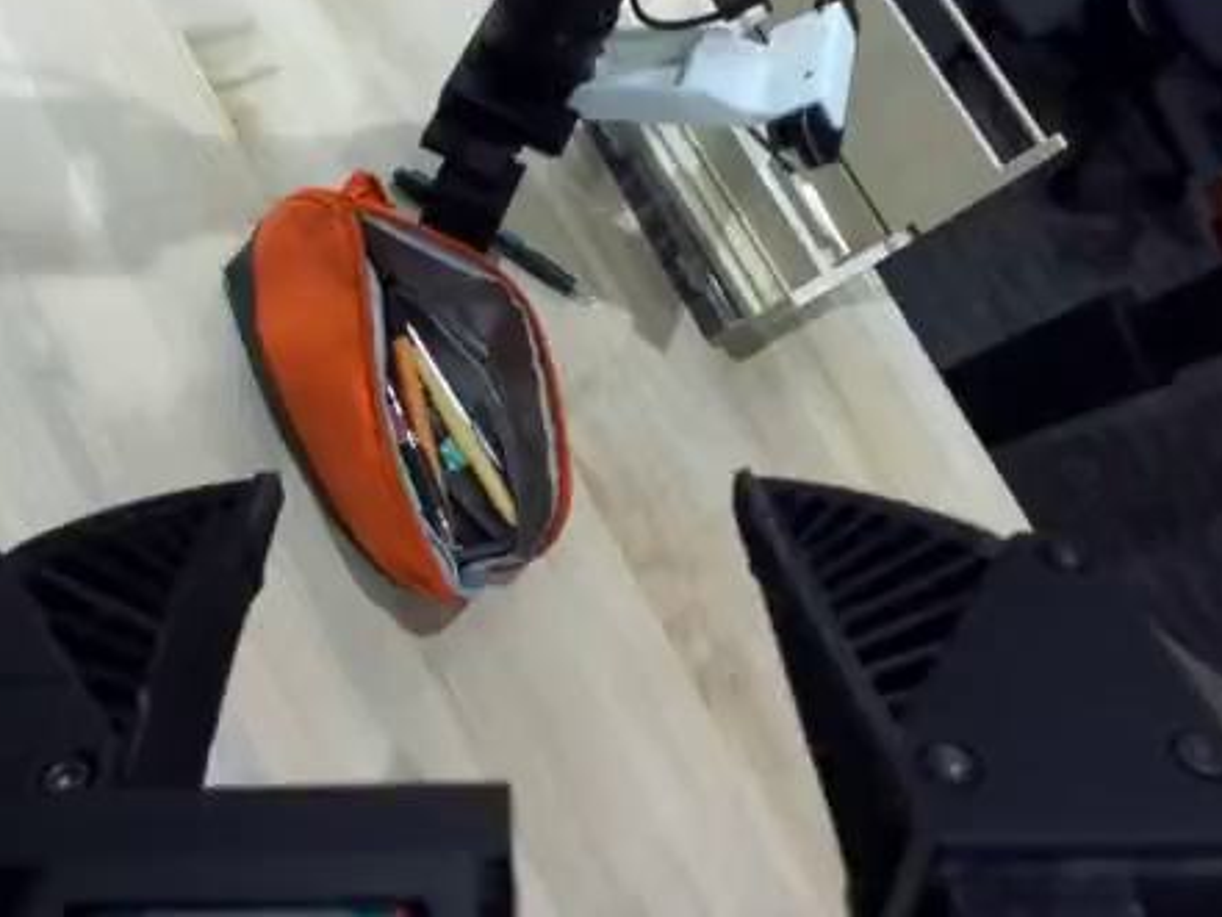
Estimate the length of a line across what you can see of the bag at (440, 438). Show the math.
Physical span ≈ 21.4 cm
Opposite edges: (316, 189), (509, 576)
Span in pixels = √((509 − 316)² + (576 − 189)²) = 432 px
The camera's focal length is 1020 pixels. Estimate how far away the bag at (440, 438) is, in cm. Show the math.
Depth = focal length × physical span / span in pixels = 1020 × 21.4 / 432 = 50.5 cm
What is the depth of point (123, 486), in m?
0.491
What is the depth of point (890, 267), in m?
2.039
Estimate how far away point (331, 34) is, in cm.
62.5
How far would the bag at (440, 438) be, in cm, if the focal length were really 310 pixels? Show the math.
Depth = focal length × physical span / span in pixels = 310 × 21.4 / 432 = 15.4 cm
